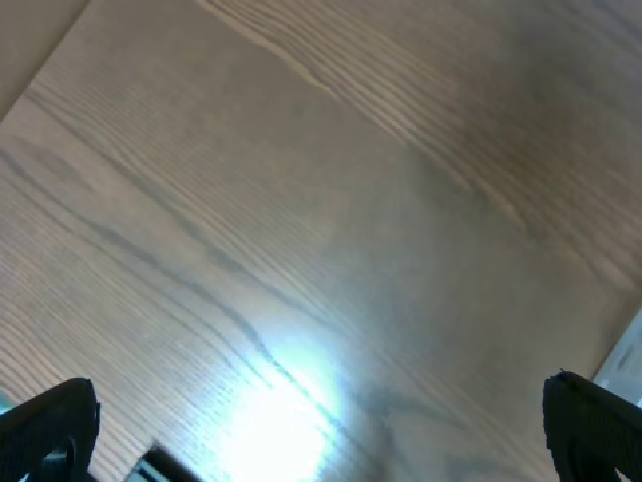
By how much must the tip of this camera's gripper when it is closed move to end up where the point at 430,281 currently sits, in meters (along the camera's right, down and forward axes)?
(0.102, 0.005, 0.317)

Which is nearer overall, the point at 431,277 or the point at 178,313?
the point at 431,277

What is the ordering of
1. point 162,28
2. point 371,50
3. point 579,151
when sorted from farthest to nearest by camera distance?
point 162,28
point 371,50
point 579,151

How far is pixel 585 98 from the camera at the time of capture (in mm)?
407

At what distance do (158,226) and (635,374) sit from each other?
44.4 cm

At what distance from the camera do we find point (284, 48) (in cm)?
44.9

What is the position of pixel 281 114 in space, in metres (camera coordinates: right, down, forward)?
(-0.040, -0.129, 0.444)

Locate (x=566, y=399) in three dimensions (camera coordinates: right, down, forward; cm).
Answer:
(5.0, 3.2, 8.6)

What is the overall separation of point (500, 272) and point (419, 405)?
0.480 feet

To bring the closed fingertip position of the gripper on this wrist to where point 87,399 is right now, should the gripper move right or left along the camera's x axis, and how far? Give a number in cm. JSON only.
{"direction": "left", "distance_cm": 5.1}

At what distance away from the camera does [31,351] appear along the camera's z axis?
45.9 centimetres

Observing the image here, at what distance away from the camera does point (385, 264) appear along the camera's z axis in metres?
0.42

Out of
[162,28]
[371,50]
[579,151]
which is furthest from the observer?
[162,28]

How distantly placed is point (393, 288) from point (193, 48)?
1.069 feet

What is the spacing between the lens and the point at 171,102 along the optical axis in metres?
0.46

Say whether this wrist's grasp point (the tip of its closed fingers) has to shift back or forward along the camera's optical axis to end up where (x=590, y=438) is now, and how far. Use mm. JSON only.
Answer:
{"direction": "back", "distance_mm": 17}

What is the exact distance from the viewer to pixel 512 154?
16.19 inches

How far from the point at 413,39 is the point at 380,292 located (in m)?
0.26

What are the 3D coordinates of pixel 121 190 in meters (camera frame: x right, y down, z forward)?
(-0.209, -0.053, 0.460)

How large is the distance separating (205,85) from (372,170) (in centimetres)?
19.8

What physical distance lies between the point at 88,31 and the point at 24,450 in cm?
52.7

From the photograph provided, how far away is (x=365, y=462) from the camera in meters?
0.41

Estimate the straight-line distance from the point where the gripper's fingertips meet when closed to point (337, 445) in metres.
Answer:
0.35

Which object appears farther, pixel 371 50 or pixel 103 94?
pixel 103 94

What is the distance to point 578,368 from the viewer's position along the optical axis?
38.8cm

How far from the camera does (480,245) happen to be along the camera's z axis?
40.8 centimetres

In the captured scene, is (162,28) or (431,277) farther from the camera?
(162,28)
